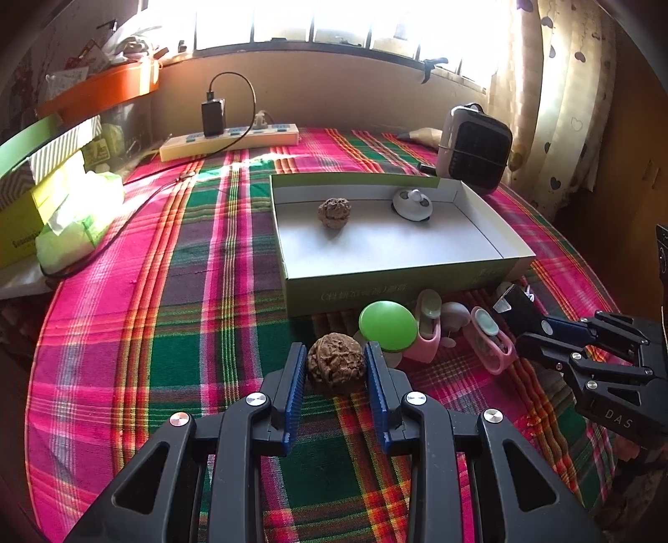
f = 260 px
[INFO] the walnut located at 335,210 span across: 2.9 centimeters
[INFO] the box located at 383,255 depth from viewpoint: 22.0 centimeters
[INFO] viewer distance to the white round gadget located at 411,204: 25.8 centimeters
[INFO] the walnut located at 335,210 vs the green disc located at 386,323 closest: the green disc
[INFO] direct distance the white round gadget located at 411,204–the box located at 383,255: 8.3 centimeters
